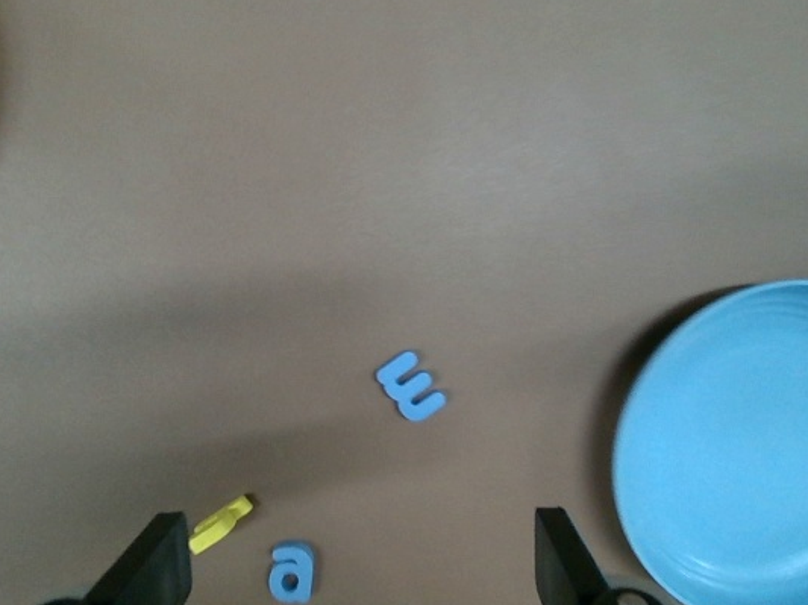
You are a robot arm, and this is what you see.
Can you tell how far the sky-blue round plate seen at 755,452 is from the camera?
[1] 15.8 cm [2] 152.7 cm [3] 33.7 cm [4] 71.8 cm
3
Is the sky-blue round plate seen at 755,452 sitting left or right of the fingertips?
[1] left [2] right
2
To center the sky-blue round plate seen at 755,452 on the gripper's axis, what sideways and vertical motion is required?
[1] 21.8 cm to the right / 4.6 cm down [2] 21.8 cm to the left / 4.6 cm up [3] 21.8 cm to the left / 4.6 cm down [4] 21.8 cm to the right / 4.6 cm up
1
